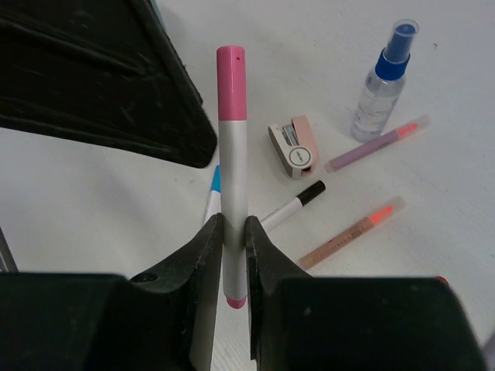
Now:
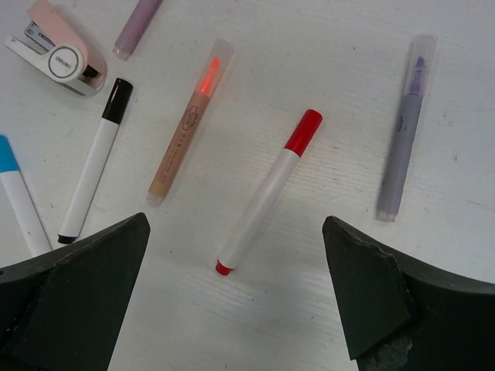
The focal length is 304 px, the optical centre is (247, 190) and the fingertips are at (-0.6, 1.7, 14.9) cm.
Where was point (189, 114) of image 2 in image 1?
[356, 230]
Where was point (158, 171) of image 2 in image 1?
[313, 252]
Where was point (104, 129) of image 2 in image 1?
[294, 204]
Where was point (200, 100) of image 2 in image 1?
[367, 225]
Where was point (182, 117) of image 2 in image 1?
[349, 228]
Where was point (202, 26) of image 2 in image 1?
[389, 182]
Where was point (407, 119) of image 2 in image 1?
out of view
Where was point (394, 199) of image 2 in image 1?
out of view
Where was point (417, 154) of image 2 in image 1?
out of view
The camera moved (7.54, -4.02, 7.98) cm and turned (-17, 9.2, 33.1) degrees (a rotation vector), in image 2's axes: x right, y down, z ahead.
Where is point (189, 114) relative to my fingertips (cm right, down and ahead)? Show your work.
Match in image 1: (356, 230)
Lens distortion: small
With the camera's turn undone = (356, 230) rotated by (17, -9.2, -33.1) degrees = (287, 92)
Disparity in x = 287 - 189 = 98 px
Pixels from centre = 287 - 247 = 40 px
Depth = (focal length × move right - pixels from centre × move ahead) / disparity = (304 × 7.54 - 40 × 7.98) / 98 = (2292.16 - 319.2) / 98 = 1972.96 / 98 = 20.1 cm
Right of the camera = (x - centre x) × depth / focal length = (189 - 247) × 20.1 / 304 = -3.8 cm
Down from the camera = (y - centre y) × depth / focal length = (114 - 190) × 20.1 / 304 = -5.0 cm
From the fingertips = (right, down, depth) - fingertips = (-3.8, -5.0, 20.1) - (-0.6, 1.7, 14.9) = (-3.2, -6.7, 5.2) cm
Would closing now pinch that exact spot? no
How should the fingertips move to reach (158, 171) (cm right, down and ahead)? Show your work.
Match in image 1: (313, 252)
Lens distortion: small
With the camera's turn undone = (313, 252) rotated by (17, -9.2, -33.1) degrees = (263, 134)
Disparity in x = 263 - 158 = 105 px
Pixels from centre = 263 - 247 = 16 px
Depth = (focal length × move right - pixels from centre × move ahead) / disparity = (304 × 7.54 - 16 × 7.98) / 105 = (2292.16 - 127.68) / 105 = 2164.48 / 105 = 20.6 cm
Right of the camera = (x - centre x) × depth / focal length = (158 - 247) × 20.6 / 304 = -6.0 cm
Down from the camera = (y - centre y) × depth / focal length = (171 - 190) × 20.6 / 304 = -1.3 cm
From the fingertips = (right, down, depth) - fingertips = (-6.0, -1.3, 20.6) - (-0.6, 1.7, 14.9) = (-5.4, -3.0, 5.7) cm
Would closing now pinch that exact spot? no
